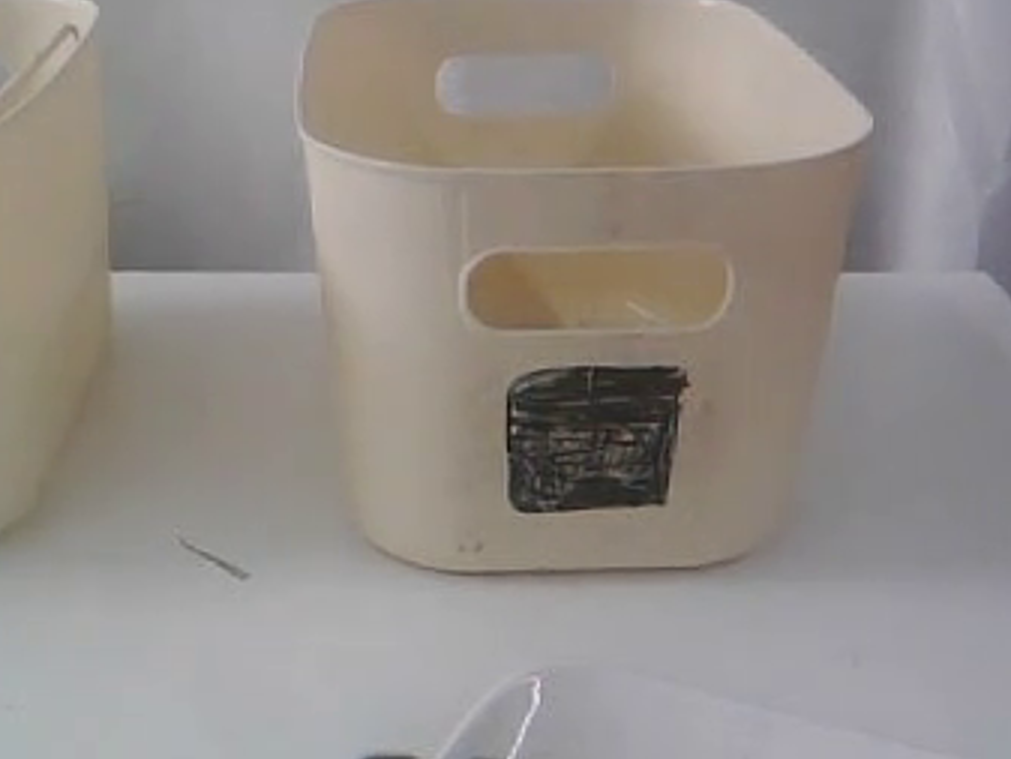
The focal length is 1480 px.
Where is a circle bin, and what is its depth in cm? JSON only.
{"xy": [577, 298], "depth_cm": 47.7}
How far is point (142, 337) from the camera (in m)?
0.635
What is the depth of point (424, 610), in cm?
45.9
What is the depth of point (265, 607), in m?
0.461
